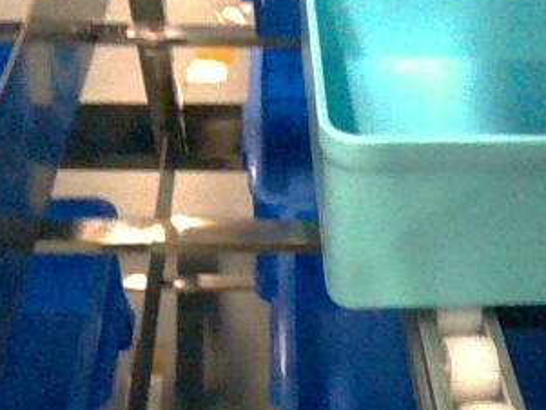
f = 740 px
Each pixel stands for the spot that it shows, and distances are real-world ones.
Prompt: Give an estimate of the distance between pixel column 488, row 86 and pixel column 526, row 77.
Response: About 1.2 inches, straight-line.

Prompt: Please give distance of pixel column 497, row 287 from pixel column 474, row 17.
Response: Just about 8.9 inches.

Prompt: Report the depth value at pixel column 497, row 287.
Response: That's 12.7 inches.

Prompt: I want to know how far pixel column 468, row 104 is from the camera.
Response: Somewhere near 18.3 inches.

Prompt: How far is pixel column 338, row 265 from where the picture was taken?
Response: 12.4 inches.

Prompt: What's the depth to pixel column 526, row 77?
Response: 19.2 inches, roughly.

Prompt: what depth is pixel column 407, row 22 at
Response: Around 19.1 inches.

